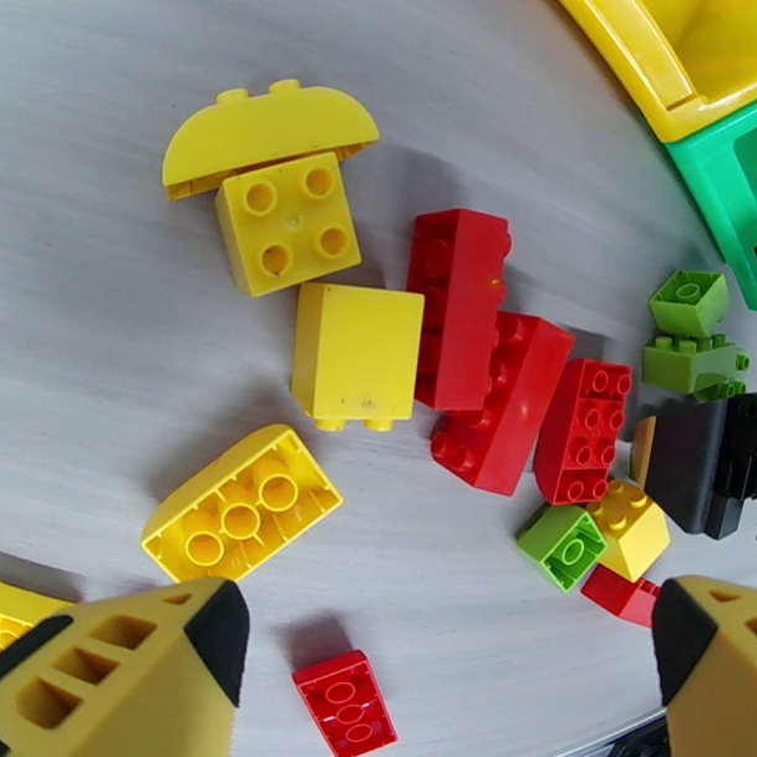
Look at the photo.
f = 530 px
(1) With one ping from a sonar on the camera, would it pick up the echo off the yellow brick seen at x=629, y=518 after the one off the yellow lego seen at x=263, y=492?
Solution: yes
(2) Which direction, left or right as seen in the image, should the yellow lego seen at x=263, y=492 be nudged to get it closer to the green brick seen at x=564, y=542?
Solution: right
(3) If the green brick seen at x=564, y=542 were shoved to the right across the picture, would it head toward the edge or the middle?
Solution: the edge
(4) Of the gripper's left or right sides in the wrist camera view, which one lacks the yellow lego seen at x=263, y=492?
Solution: right
(5) Suppose you trimmed away the right half of the picture. Would most of the yellow brick seen at x=629, y=518 remain?
Solution: no
